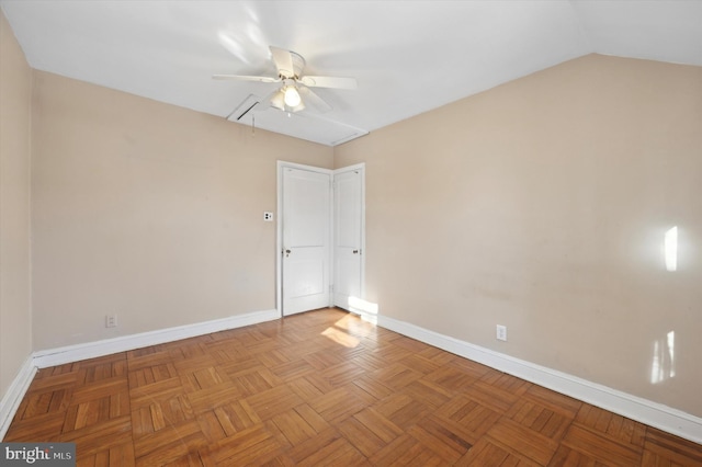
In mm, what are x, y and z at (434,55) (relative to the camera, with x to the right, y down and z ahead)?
(610, -1297, 2047)

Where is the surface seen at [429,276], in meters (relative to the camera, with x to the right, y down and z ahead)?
(0.84, 0.46, 3.01)

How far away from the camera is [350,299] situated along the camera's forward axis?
3.97 meters

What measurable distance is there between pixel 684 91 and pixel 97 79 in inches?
170

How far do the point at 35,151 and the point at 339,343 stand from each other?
3.14 meters

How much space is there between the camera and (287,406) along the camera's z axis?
1.94 metres

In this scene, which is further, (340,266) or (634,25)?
(340,266)

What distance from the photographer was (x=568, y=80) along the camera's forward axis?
2082mm

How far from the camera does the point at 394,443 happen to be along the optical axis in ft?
5.30

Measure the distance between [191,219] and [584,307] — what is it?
3647 millimetres

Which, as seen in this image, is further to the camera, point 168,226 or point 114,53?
point 168,226

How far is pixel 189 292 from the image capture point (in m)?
3.08

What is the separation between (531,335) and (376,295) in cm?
173

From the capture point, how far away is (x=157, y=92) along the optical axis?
2684mm

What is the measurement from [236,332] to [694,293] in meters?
3.78

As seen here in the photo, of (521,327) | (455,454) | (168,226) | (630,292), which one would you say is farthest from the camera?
(168,226)

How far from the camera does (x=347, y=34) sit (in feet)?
6.04

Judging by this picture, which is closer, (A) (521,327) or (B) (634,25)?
(B) (634,25)

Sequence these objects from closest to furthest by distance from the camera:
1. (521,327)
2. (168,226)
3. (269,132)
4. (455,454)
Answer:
(455,454)
(521,327)
(168,226)
(269,132)

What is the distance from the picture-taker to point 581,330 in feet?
6.68

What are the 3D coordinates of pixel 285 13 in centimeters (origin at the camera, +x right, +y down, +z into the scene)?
(-39, -130, 166)

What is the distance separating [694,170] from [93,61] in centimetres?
416

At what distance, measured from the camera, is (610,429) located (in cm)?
173
